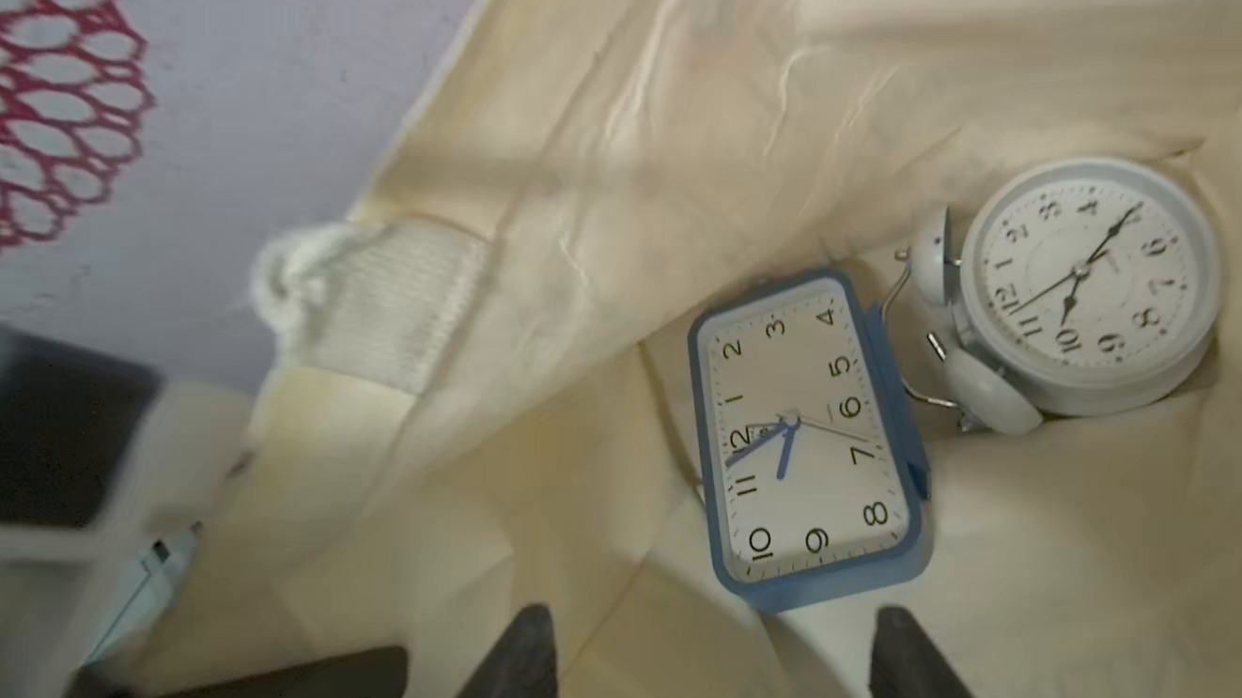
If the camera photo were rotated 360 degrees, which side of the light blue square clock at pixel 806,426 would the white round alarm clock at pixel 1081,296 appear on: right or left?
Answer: right
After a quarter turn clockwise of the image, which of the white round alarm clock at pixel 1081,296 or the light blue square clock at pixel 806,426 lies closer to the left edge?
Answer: the light blue square clock
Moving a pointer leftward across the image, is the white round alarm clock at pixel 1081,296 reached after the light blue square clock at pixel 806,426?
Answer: no
